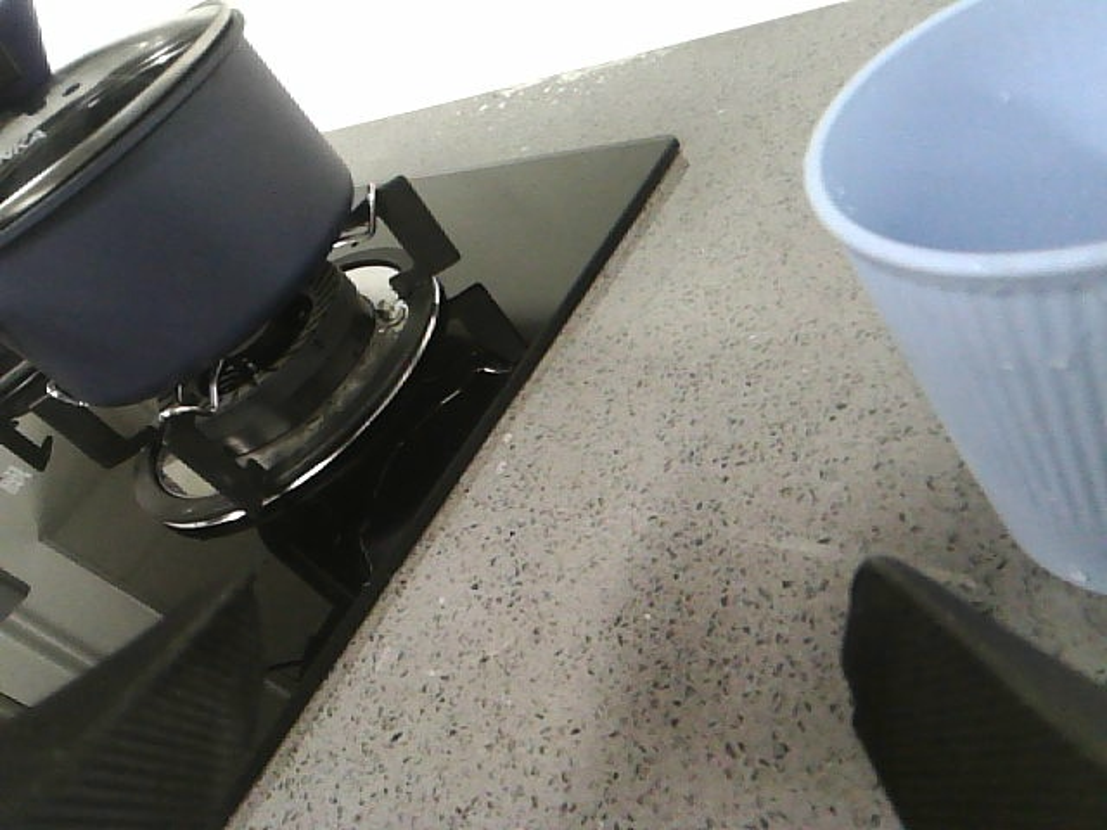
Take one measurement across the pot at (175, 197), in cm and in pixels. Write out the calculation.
Actual size ≈ 13.1 cm
Edges: (51, 78), (237, 345)
Apparent size = √((237 − 51)² + (345 − 78)²) = 325 px
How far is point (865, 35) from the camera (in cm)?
38.6
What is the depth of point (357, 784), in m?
0.24
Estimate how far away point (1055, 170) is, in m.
0.16
